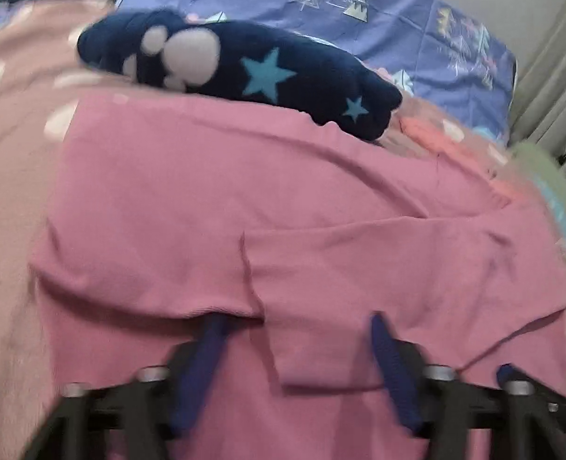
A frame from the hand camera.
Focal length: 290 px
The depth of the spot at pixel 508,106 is 86 cm.
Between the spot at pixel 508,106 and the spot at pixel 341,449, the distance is 136 cm.
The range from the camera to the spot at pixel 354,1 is 68 cm.
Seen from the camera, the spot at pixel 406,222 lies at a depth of 18 cm.
